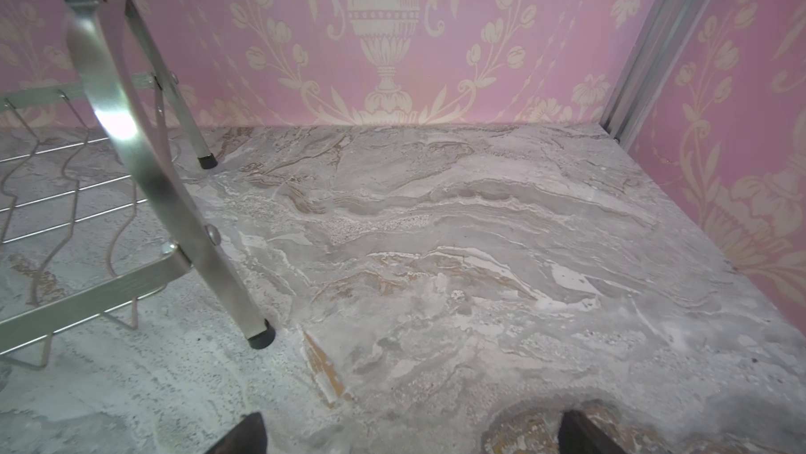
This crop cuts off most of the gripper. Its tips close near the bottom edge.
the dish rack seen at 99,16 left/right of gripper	Left.
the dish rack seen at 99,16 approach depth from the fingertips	7.8 cm.
